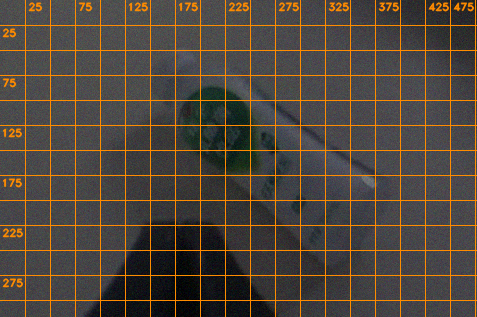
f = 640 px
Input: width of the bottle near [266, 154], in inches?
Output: 2.2 inches
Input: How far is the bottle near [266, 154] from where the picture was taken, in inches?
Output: 15.3 inches
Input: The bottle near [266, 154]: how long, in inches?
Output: 7.2 inches
